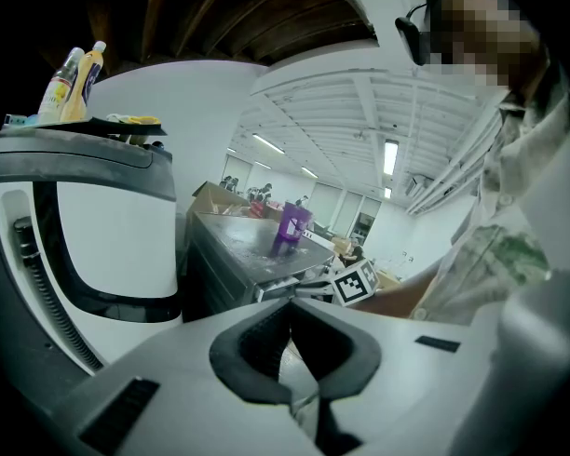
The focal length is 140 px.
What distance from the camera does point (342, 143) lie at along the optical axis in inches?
110.57

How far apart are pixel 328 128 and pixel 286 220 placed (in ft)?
9.25

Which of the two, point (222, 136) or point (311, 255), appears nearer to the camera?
point (311, 255)

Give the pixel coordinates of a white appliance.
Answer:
(113, 238)

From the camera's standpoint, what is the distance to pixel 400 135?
1414 millimetres

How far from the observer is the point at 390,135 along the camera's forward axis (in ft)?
5.01

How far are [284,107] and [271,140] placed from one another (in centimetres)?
192.7

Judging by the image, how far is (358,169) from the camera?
12.241 feet

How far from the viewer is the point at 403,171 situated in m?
2.55

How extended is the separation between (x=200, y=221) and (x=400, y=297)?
0.68 metres

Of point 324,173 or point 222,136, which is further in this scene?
point 324,173

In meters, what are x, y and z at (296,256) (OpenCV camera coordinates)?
(0.046, 0.114, 0.550)

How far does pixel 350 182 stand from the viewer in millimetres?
4660

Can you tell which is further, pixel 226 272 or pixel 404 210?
pixel 404 210

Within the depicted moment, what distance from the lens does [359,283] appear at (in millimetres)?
239

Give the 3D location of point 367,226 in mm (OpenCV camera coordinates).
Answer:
(3000, -52, 4671)

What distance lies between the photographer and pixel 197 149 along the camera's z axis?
117.7 cm

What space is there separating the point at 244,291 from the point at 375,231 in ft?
17.49
